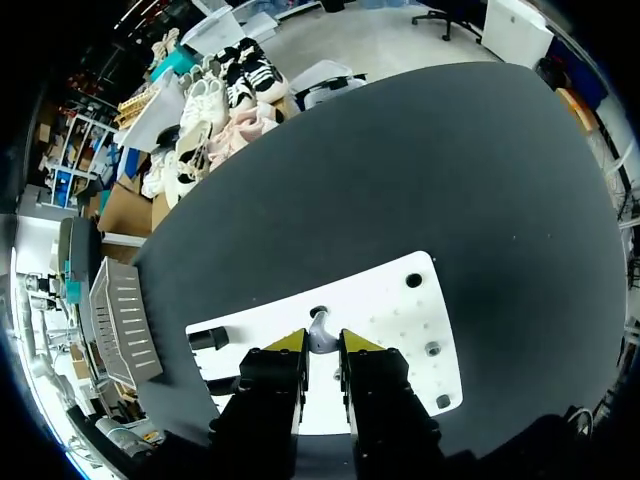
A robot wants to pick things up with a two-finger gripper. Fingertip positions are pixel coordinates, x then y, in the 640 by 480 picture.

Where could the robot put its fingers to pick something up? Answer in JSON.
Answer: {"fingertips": [[219, 307], [236, 362]]}

